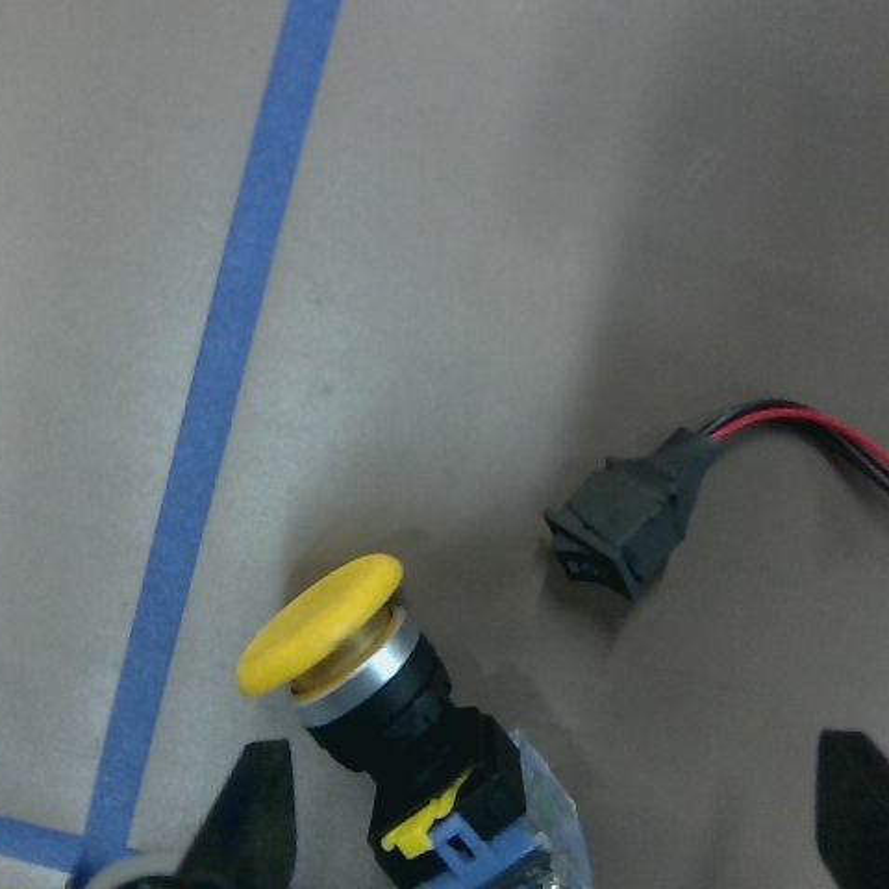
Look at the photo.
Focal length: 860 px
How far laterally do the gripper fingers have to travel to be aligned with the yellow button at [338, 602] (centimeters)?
left: 3.9 centimeters

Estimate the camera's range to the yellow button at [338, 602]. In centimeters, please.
16.1 centimeters

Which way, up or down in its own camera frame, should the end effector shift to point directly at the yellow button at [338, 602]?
up

